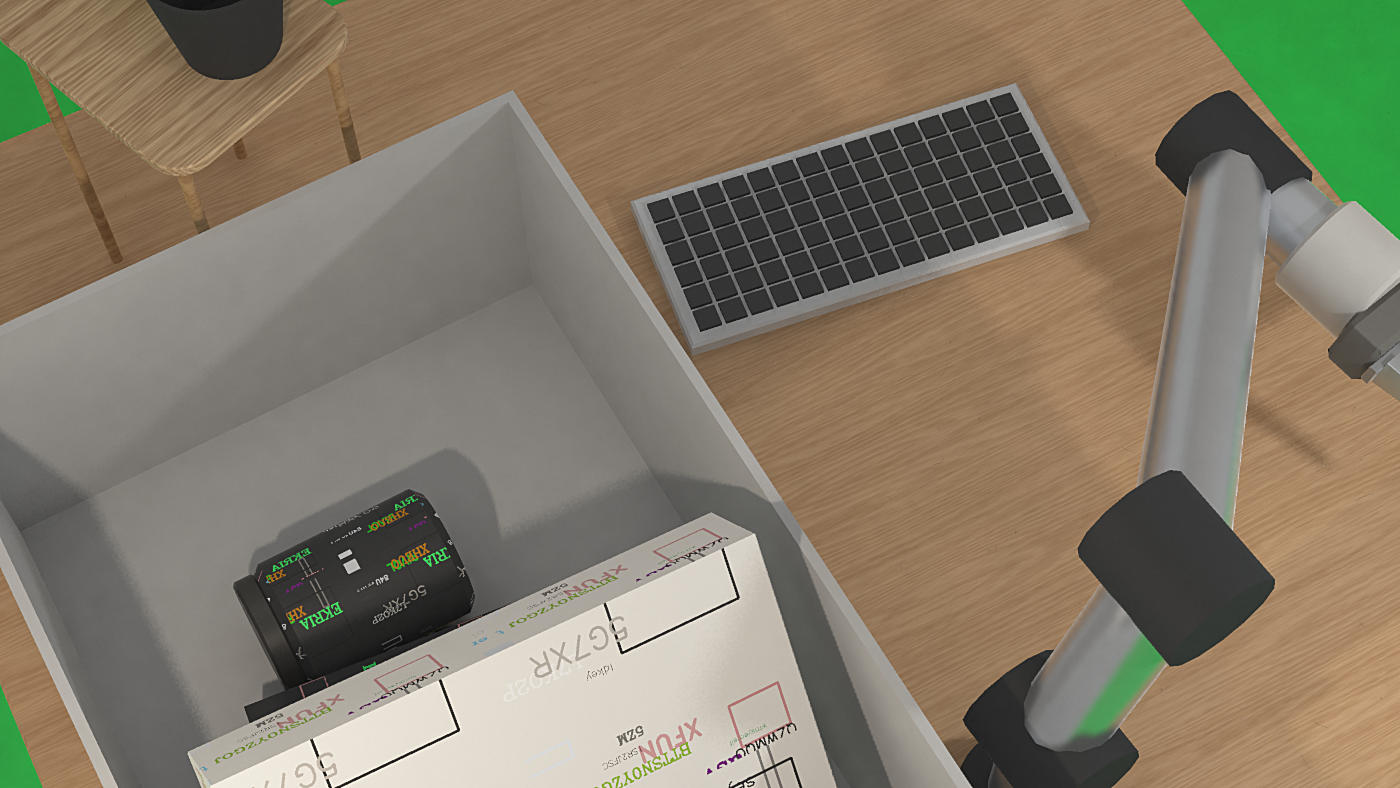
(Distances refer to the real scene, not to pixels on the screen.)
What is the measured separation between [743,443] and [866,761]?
213 millimetres

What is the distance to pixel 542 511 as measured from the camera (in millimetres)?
1552

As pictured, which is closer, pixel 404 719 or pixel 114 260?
pixel 404 719

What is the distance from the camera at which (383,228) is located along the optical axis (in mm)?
1487

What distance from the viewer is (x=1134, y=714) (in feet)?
4.864

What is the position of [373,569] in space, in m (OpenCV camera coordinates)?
(-0.202, 0.109, 1.436)

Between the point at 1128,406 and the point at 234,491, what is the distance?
610 mm

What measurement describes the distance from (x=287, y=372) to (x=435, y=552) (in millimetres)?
199

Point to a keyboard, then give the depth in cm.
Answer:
(856,217), 164.6 cm

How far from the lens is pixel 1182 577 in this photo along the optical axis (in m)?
1.169

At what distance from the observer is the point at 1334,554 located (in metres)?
1.536

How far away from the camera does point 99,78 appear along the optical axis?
139.0 cm

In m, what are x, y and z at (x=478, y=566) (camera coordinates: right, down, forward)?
(-0.146, 0.114, 1.533)

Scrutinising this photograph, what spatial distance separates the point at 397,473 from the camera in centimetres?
156.6

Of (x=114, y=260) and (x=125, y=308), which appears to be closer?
(x=125, y=308)

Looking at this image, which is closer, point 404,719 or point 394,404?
point 404,719

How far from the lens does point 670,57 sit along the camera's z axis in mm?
1737

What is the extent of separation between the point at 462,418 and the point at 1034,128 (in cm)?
46.7
